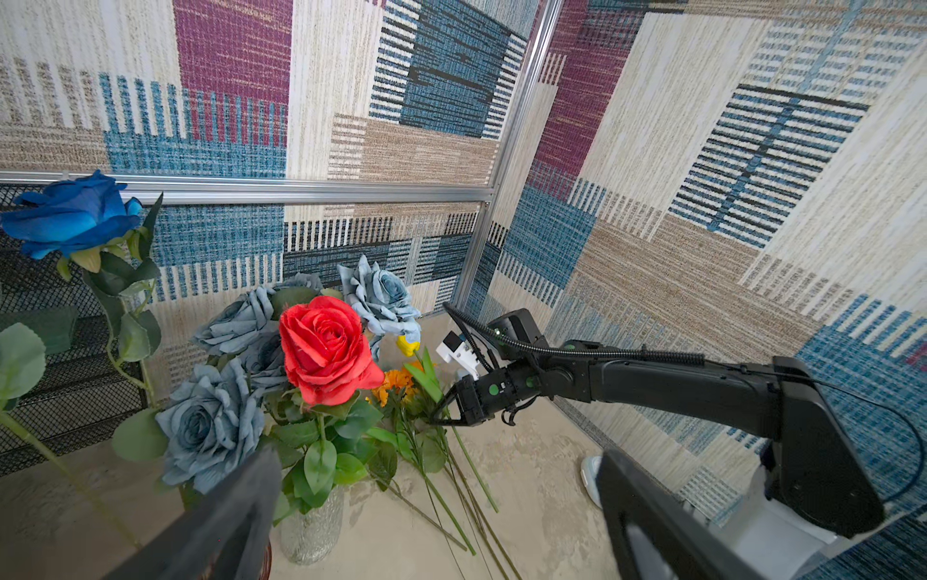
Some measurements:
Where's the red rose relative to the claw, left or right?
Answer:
Looks like left.
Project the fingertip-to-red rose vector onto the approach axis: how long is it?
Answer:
Looks like 12.1 cm.
